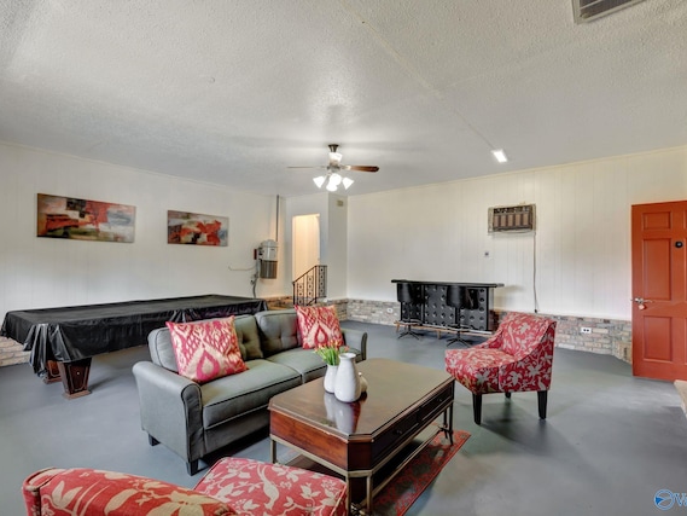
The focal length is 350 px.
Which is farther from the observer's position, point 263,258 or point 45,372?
point 263,258

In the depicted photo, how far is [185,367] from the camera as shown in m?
2.62

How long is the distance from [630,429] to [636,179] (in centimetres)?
379

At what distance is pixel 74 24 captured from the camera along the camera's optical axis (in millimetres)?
2275

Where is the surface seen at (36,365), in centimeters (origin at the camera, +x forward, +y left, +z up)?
(326, 289, -101)

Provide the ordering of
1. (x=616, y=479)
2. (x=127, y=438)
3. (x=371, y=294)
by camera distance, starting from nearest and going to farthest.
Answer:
(x=616, y=479) < (x=127, y=438) < (x=371, y=294)

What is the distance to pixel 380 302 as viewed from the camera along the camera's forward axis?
299 inches

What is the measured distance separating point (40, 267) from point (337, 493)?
5.43 metres

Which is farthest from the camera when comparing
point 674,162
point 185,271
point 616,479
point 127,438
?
point 185,271

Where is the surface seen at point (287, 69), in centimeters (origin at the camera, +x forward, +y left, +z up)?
(280, 45, 152)

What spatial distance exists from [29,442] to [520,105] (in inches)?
201

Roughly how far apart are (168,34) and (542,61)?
108 inches

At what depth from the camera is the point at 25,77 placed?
115 inches

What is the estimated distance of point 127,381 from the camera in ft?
13.2

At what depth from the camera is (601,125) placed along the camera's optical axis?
12.9 feet

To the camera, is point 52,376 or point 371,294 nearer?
point 52,376

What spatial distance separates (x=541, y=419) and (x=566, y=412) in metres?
0.37

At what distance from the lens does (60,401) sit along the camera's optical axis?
342 centimetres

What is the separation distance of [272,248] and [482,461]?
598 centimetres

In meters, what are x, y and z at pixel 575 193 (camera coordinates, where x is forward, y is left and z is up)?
(5.47, -3.63, 1.00)

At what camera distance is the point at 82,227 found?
5.17 meters

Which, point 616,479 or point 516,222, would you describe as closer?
point 616,479

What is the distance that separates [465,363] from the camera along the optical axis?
10.3 ft
